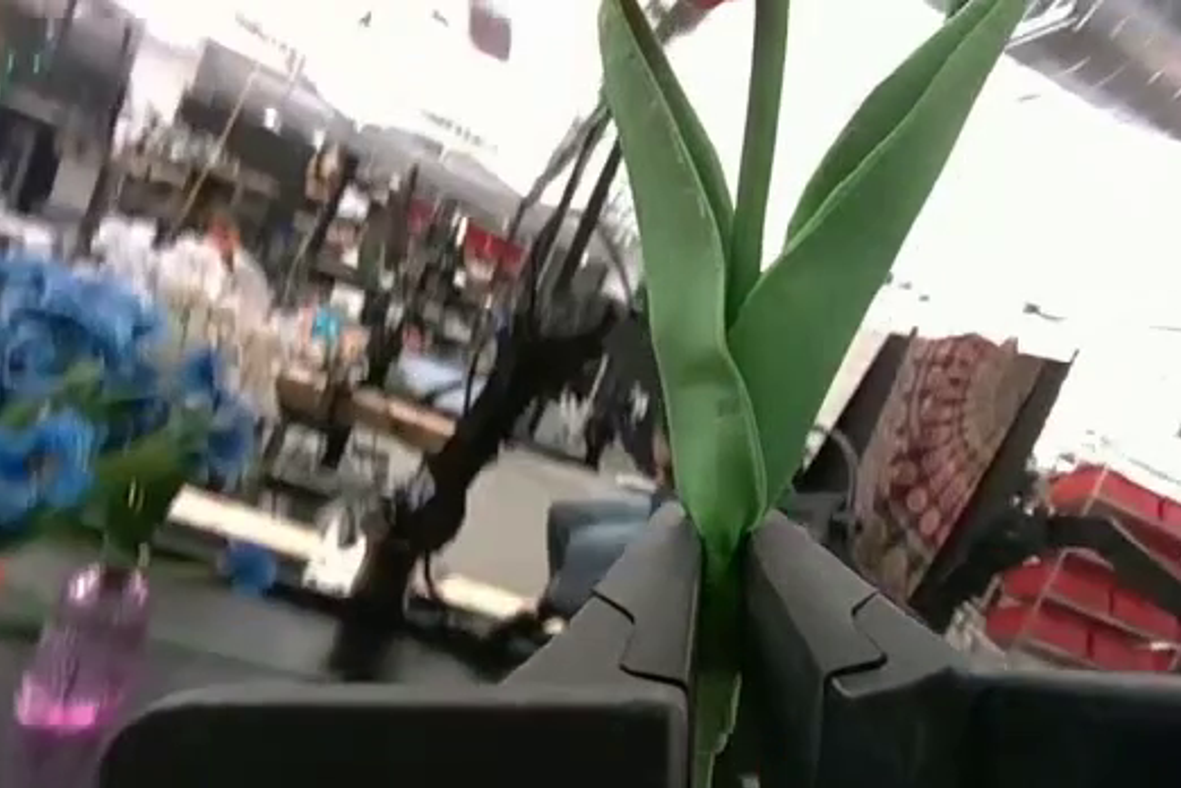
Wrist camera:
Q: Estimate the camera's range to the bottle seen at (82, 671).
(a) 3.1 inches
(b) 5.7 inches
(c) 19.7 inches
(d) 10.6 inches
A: c
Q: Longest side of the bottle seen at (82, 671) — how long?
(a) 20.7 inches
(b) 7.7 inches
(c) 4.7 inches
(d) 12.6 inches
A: c
